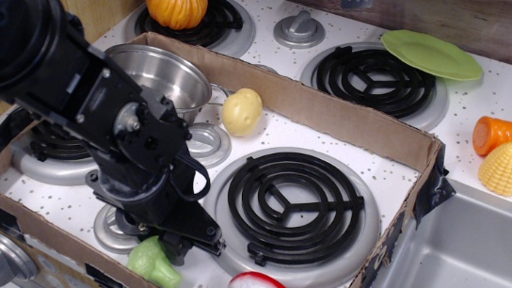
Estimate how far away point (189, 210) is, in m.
0.363
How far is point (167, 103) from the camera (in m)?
0.310
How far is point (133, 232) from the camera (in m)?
0.387
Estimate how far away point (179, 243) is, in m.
0.367
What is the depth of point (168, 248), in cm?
37.4
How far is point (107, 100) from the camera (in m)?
0.245
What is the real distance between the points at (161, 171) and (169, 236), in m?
0.075
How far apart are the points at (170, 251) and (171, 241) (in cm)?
1.4
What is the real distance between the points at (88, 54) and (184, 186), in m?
0.150
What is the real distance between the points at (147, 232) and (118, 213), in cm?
3.5
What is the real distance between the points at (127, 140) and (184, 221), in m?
0.108
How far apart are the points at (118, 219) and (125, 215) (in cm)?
0.6
